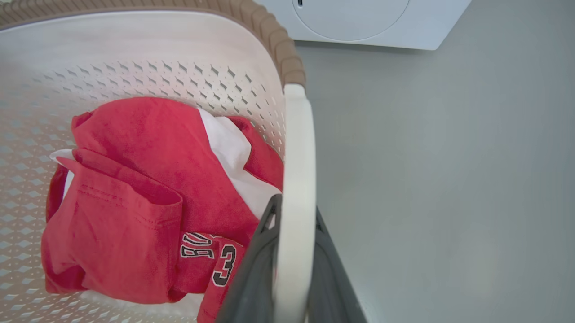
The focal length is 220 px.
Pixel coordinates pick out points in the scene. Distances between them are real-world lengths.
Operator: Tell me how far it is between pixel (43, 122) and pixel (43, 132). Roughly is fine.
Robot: 0.01 m
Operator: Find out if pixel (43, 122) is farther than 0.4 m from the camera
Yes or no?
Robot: No
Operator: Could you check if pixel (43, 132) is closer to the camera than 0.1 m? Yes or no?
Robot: No
